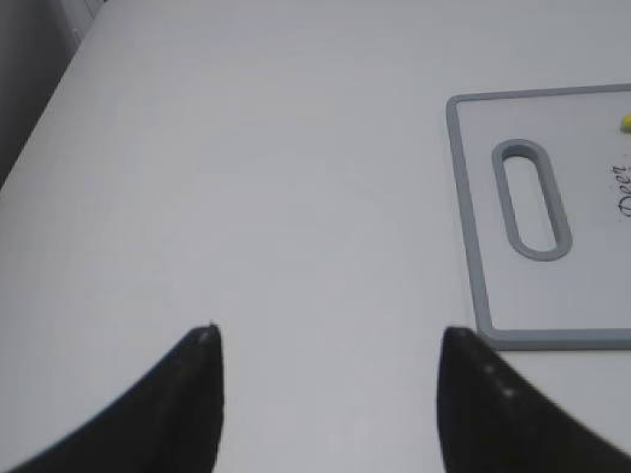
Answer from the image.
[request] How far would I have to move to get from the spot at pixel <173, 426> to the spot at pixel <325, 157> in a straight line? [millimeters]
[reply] approx. 390 mm
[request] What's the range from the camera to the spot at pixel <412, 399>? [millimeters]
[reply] approx. 339 mm
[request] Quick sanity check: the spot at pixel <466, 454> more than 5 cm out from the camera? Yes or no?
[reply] yes
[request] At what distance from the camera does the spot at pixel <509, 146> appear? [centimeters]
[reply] approx. 44.3 cm
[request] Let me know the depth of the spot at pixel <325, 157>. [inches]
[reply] approx. 18.4 in
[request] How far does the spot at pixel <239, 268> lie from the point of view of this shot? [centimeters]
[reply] approx. 41.0 cm
